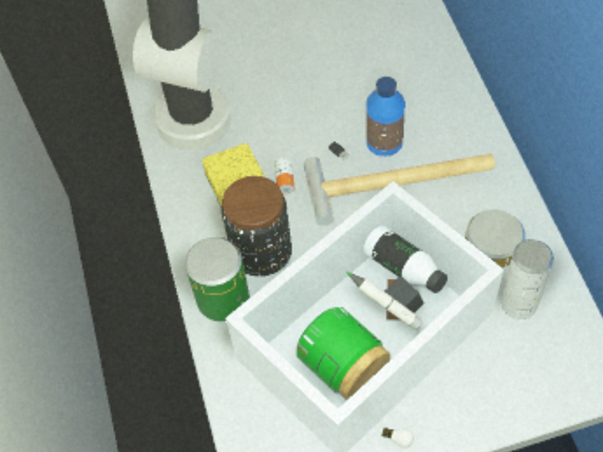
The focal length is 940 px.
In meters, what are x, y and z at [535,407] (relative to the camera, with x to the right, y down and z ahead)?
(0.310, 0.241, 1.216)

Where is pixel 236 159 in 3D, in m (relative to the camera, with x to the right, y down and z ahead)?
(-0.095, -0.099, 1.421)

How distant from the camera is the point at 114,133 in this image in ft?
8.949

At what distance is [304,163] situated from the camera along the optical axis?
1433 mm

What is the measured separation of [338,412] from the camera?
110.3 cm

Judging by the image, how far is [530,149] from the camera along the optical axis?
195.9 centimetres

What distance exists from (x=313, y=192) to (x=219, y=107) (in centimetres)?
21.5

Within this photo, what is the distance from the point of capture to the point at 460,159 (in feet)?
4.652

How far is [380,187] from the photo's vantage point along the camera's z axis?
4.630 feet

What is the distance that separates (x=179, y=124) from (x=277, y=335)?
38.3 centimetres

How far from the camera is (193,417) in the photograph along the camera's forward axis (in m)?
2.238

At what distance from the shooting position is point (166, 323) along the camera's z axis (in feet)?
7.814

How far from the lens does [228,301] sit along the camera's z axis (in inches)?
49.88

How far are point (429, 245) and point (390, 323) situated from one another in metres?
0.122

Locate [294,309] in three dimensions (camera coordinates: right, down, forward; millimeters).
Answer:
(-9, 114, 1281)

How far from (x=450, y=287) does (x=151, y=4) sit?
1.847 ft

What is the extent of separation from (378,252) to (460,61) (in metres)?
0.449

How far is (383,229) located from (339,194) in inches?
5.55
